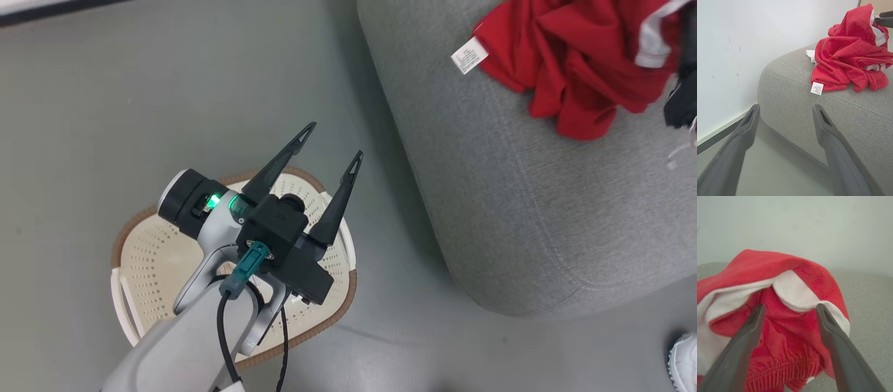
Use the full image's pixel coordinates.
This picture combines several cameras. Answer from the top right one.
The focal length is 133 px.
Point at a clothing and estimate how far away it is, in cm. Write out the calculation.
Pixel: (850, 62)
Edge pixels: (816, 46), (887, 48)
Size in pixels = √((887 - 816)² + (48 - 46)²) = 71 px
True size ≈ 16.3 cm
Depth = focal length · true size / size in pixels = 133 · 16.3 / 71 = 30.5 cm
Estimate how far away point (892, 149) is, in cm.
26.4
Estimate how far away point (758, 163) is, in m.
0.503
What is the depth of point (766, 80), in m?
0.423
